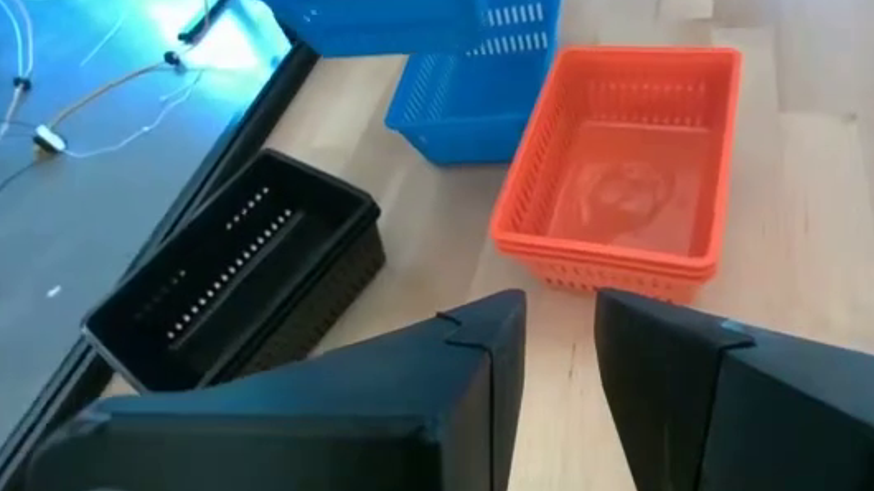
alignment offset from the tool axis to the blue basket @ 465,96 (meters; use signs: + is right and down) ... (-0.05, 0.00)
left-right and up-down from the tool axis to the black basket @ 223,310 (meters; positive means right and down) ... (-0.21, 0.12)
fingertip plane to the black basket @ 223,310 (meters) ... 0.22
